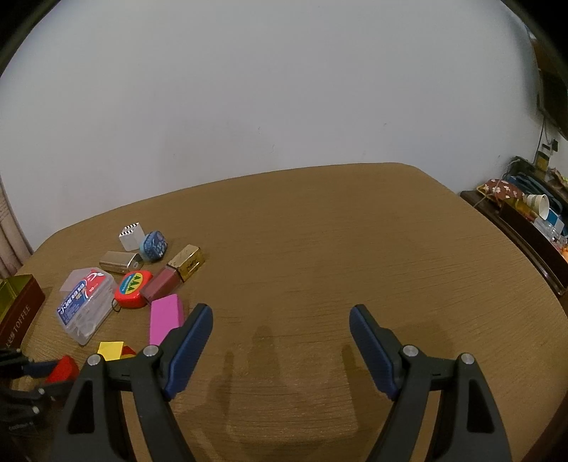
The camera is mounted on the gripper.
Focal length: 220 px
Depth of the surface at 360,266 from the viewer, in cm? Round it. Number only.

23

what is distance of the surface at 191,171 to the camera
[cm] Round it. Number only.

52

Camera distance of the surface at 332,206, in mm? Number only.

348

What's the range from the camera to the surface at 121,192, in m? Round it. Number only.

0.52

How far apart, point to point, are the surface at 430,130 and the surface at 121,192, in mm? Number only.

924

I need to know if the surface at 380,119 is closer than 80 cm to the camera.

yes

